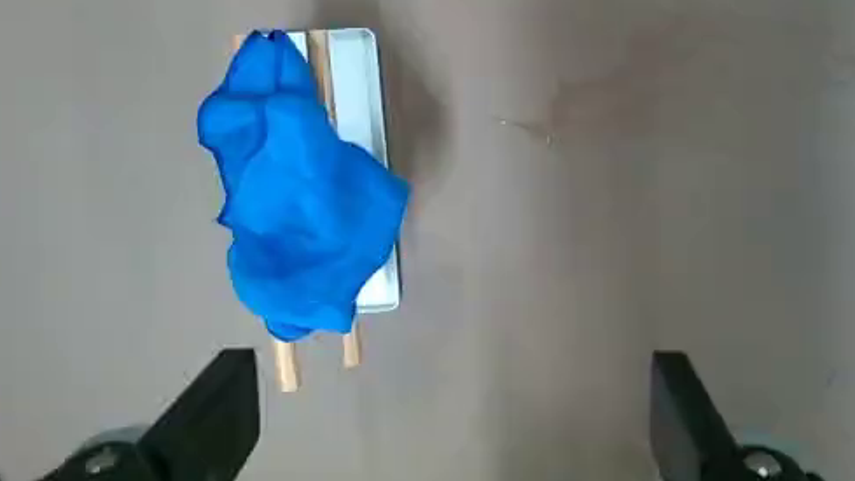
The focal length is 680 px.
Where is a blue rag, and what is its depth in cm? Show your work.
Location: (313, 210)
Opposite edges: (208, 99), (359, 287)
Apparent size = sqrt((359 - 208)^2 + (287 - 99)^2) = 241 px
Physical size: about 15.2 cm
Distance from the camera = focal length * physical size / apparent size = 680 * 15.2 / 241 = 42.9 cm
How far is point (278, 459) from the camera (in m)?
0.612
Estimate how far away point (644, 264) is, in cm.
59.7
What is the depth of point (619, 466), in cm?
62.8
